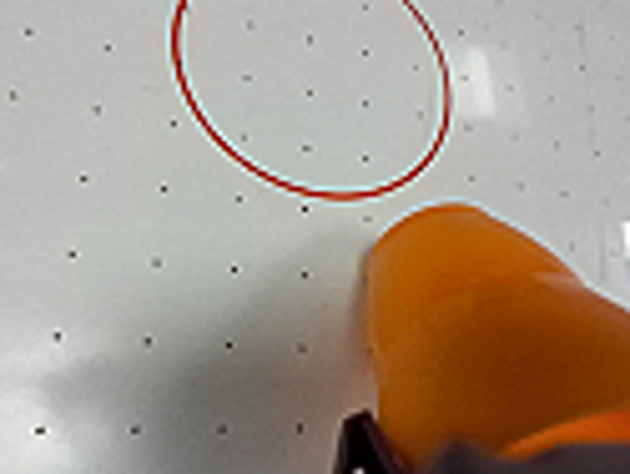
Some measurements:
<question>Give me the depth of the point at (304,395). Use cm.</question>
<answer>16.3cm.</answer>
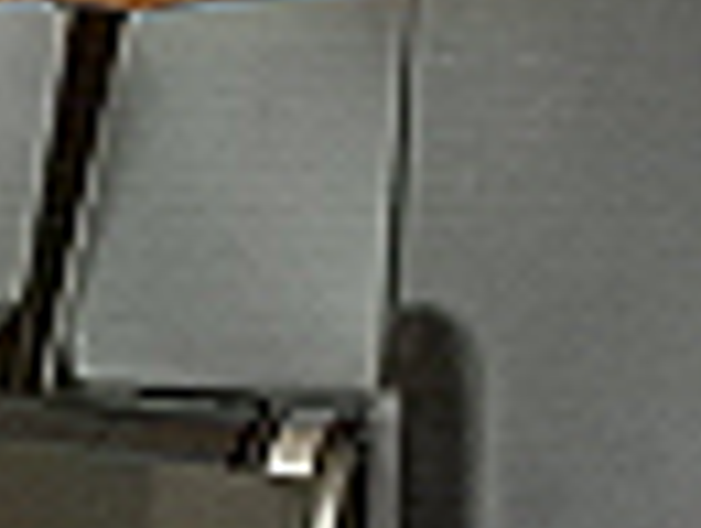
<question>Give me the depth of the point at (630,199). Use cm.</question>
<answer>43.4cm.</answer>
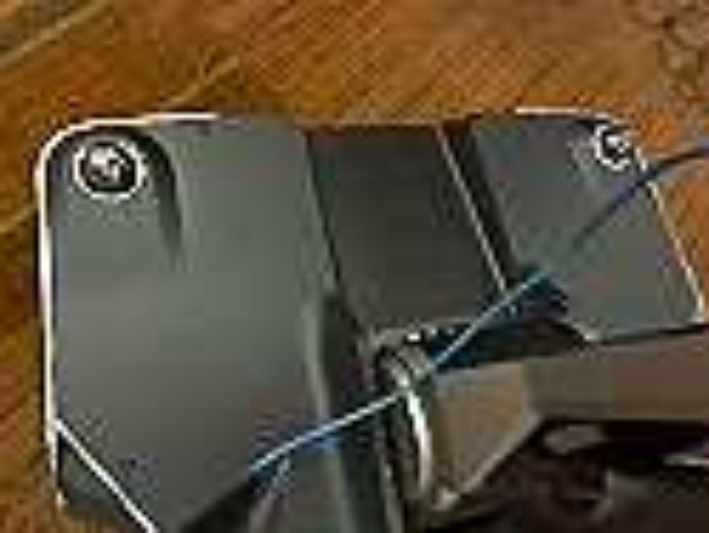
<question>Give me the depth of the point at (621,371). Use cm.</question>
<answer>24.6cm.</answer>
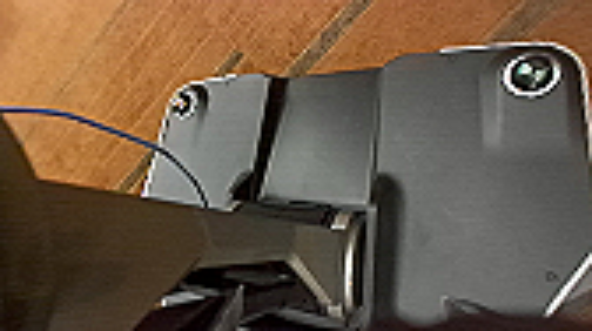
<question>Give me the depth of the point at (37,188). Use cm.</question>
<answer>11.2cm.</answer>
